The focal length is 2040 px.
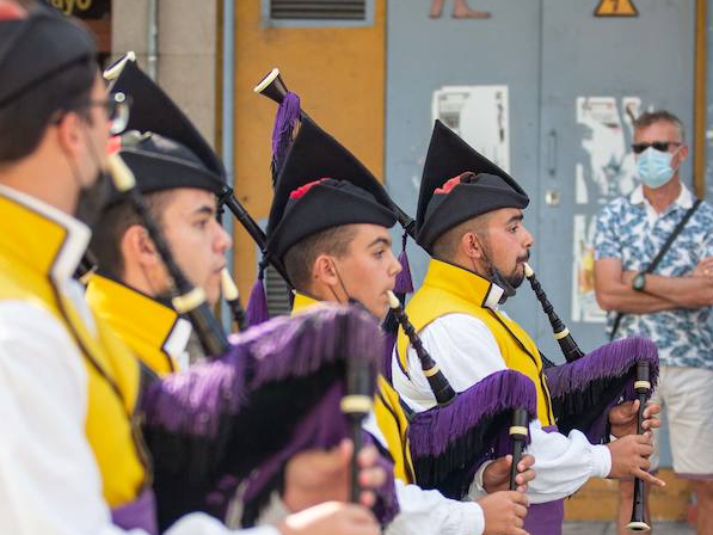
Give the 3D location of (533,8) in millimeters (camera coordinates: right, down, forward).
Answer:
(929, -1357, 10737)

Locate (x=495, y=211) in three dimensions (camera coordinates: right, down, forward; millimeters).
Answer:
(355, -142, 5217)

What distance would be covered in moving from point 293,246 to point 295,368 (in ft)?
5.31

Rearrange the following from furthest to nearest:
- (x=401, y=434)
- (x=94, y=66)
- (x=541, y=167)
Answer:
1. (x=541, y=167)
2. (x=401, y=434)
3. (x=94, y=66)

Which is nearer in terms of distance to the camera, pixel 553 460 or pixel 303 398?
pixel 303 398

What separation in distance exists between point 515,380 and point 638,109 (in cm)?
613

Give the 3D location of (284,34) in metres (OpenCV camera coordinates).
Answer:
(-0.38, -1.24, 10.92)

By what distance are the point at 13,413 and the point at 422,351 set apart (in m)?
2.31

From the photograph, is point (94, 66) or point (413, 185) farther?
point (413, 185)

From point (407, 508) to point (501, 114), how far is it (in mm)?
6678

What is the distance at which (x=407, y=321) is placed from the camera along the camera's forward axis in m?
4.97

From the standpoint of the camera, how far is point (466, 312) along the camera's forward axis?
16.6ft

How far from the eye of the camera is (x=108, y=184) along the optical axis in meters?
3.03

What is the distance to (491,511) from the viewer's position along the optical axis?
4.53m

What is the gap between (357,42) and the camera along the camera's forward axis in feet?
35.7

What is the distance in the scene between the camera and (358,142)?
428 inches

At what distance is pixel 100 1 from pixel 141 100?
7978mm

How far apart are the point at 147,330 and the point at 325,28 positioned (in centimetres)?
748

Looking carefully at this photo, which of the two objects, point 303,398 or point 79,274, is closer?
point 303,398

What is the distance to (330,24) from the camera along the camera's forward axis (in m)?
10.9

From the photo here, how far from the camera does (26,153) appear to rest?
9.31 feet

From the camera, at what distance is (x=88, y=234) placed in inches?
114

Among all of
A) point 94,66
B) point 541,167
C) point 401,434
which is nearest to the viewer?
point 94,66
